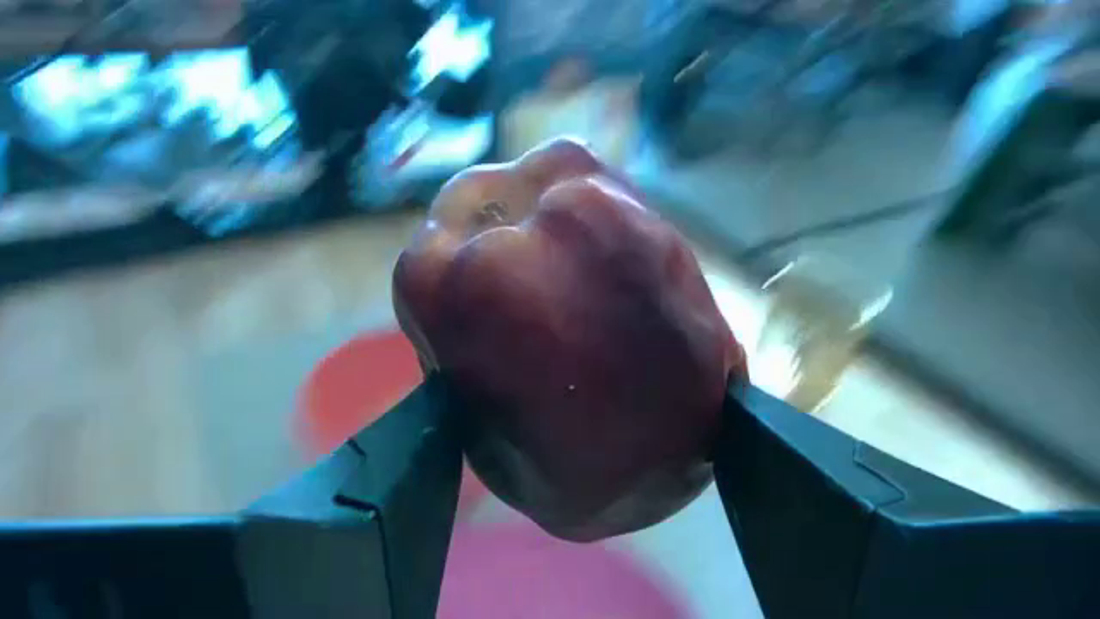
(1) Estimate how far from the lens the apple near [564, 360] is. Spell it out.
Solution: Eight centimetres
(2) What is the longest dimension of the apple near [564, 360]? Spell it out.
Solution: Seven centimetres
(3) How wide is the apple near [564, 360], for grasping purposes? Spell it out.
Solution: Five centimetres
